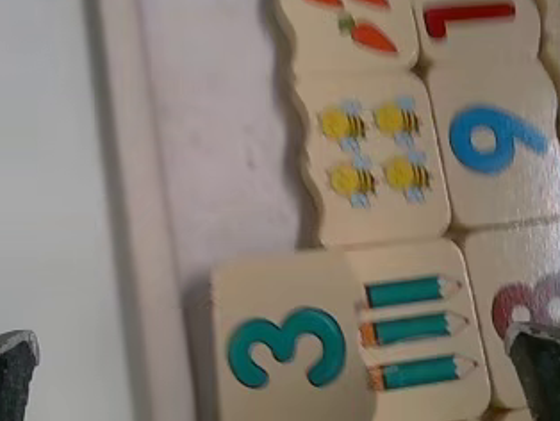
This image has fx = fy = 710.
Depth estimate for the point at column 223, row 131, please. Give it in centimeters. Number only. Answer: 14.2
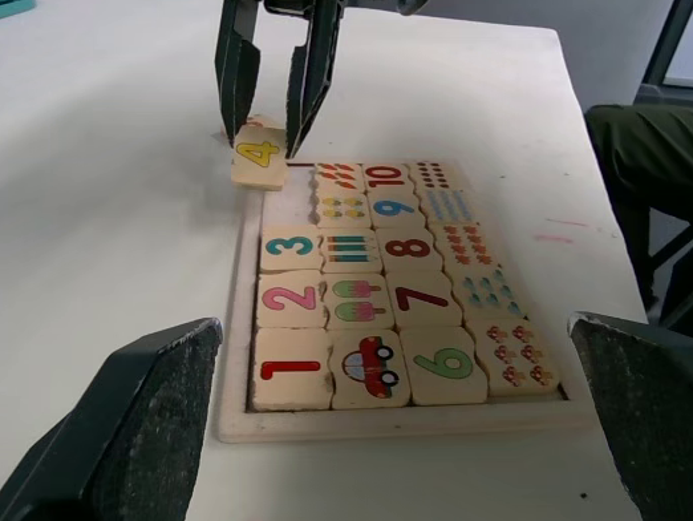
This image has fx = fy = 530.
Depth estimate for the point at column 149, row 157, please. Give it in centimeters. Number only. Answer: 31.5
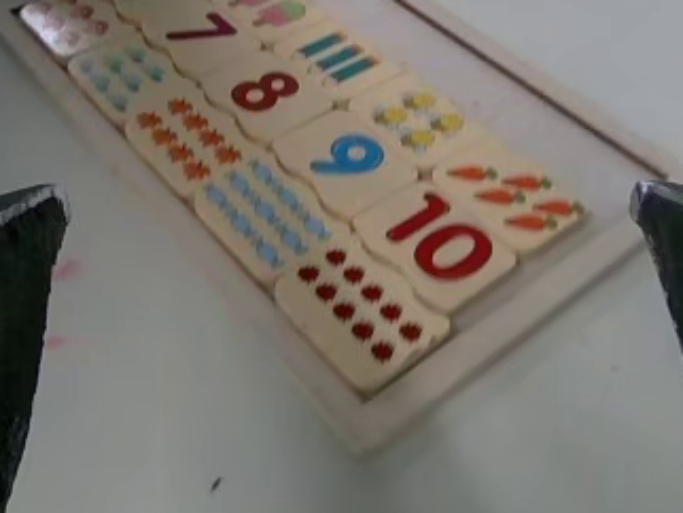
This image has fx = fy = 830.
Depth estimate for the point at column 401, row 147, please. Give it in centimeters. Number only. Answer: 23.5
